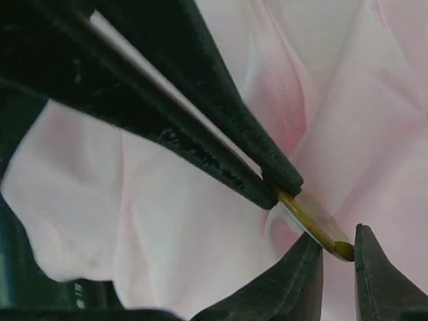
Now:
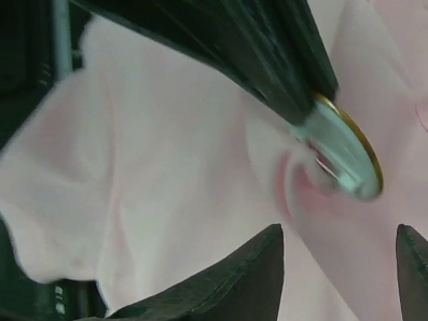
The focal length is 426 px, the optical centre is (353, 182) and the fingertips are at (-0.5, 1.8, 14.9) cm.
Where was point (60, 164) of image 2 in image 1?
[70, 167]
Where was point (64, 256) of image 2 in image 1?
[80, 257]
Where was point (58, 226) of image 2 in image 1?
[73, 228]
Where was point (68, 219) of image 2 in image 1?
[82, 221]
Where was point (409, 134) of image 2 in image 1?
[420, 146]
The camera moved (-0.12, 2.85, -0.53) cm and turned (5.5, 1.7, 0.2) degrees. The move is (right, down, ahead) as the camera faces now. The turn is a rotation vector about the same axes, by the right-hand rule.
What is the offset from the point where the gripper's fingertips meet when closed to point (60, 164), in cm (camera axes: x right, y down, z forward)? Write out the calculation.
Same point in image 1: (70, 167)
Lens distortion: small
With the camera's turn undone = (70, 167) rotated by (-5.5, -1.7, -0.2) degrees = (51, 209)
Parallax in y = 209 - 164 = 45 px
Pixels from centre = 209 - 182 = 27 px
Depth = (focal length * move down - pixels from centre * move ahead) / parallax = (426 * 2.85 - 27 * (-0.53)) / 45 = (1214.1 - (-14.31)) / 45 = 1228.41 / 45 = 27.3 cm
Right of the camera ≈ -19.0 cm
Down from the camera ≈ -1.2 cm
Offset = (right, down, depth) - fingertips = (-19.0, -1.2, 27.3) - (-0.5, 1.8, 14.9) = (-18.5, -3.0, 12.4) cm
Would the fingertips close on that exact spot? no
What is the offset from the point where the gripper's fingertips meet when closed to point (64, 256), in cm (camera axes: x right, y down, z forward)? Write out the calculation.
Same point in image 1: (80, 257)
Lens distortion: small
With the camera's turn undone = (80, 257) rotated by (-5.5, -1.7, -0.2) degrees = (56, 303)
Parallax in y = 303 - 256 = 47 px
Pixels from centre = 303 - 182 = 121 px
Depth = (focal length * move down - pixels from centre * move ahead) / parallax = (426 * 2.85 - 121 * (-0.53)) / 47 = (1214.1 - (-64.13)) / 47 = 1278.23 / 47 = 27.2 cm
Right of the camera ≈ -18.7 cm
Down from the camera ≈ 4.8 cm
Offset = (right, down, depth) - fingertips = (-18.7, 4.8, 27.2) - (-0.5, 1.8, 14.9) = (-18.2, 3.0, 12.3) cm
Would the fingertips close on that exact spot? no
